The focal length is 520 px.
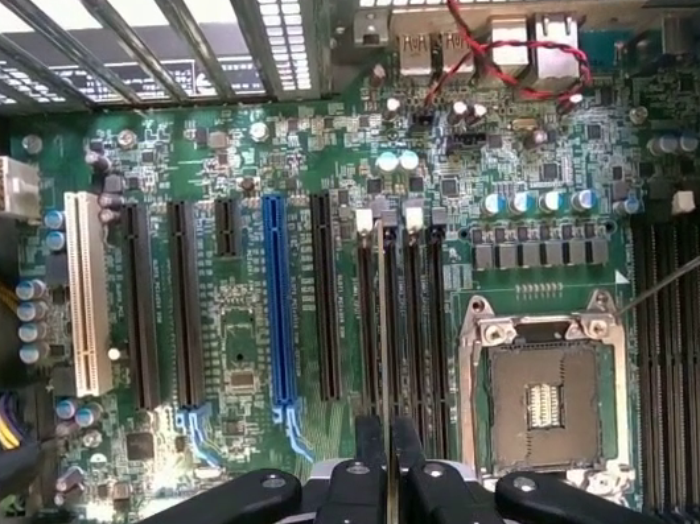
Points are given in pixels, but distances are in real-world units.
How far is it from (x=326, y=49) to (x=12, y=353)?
0.19 meters

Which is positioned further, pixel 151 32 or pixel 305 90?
pixel 305 90

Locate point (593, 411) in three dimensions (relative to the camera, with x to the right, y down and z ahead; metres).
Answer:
(0.111, 0.068, 0.234)

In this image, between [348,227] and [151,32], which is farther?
[348,227]

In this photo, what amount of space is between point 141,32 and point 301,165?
87 mm

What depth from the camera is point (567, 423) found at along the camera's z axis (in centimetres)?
23.4

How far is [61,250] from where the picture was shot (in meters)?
0.23

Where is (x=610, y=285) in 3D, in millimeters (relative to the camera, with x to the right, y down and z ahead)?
(120, 11, 238)

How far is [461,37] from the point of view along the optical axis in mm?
223

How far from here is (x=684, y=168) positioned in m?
0.24

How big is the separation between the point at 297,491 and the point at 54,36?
0.521 feet

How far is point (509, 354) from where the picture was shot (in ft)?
0.77

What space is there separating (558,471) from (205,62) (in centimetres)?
22.9

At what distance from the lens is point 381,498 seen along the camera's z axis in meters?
0.10

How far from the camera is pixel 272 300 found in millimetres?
226

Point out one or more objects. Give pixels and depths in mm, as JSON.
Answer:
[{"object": "motherboard", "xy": [239, 359], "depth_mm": 233}, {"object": "open processor socket", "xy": [542, 399], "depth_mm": 234}, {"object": "ram", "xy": [387, 349], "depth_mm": 231}]

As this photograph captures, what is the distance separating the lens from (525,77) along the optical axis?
0.729 ft

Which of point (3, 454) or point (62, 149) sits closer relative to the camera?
point (3, 454)
